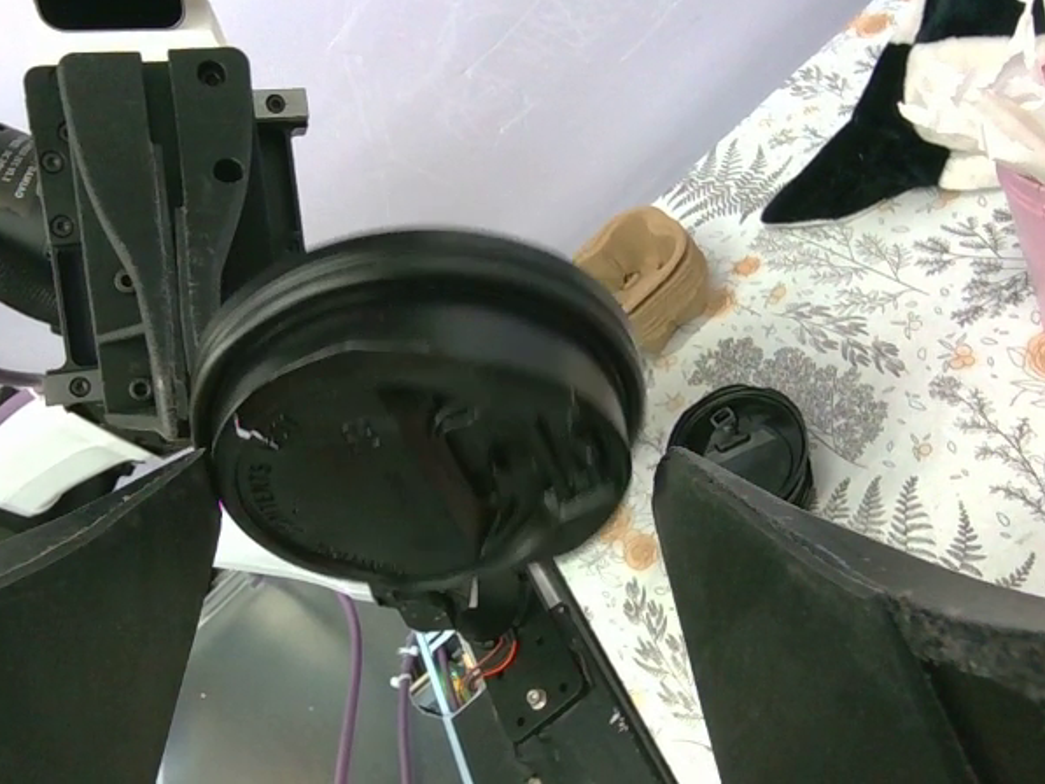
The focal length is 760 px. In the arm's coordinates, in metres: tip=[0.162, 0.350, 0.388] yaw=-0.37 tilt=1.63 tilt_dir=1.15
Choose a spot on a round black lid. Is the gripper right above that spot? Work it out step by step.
Round black lid: pixel (426, 408)
Spot straight below the gripper: (435, 465)
Gap right in the picture ~ 0.015 m
Gap up in the picture ~ -0.007 m, ignoring height (the point only appears above the landing spot because of the viewpoint)
Picture right, in the arm's axes = (cos(yaw), sin(yaw)) = (cos(-0.37), sin(-0.37)) = (0.932, -0.362)
Picture up, in the arm's axes = (-sin(yaw), cos(yaw)) = (0.362, 0.932)
Move = gap right * picture right + gap up * picture up = 0.015 * (0.932, -0.362) + (-0.007) * (0.362, 0.932) = (0.011, -0.012) m
Target = tip + move = (0.162, 0.350) + (0.011, -0.012) = (0.173, 0.338) m
Distance to move = sqrt(0.011**2 + (-0.012)**2) = 0.016 m
Lined up (within 0.02 m)? 0.016 < 0.02, so yes
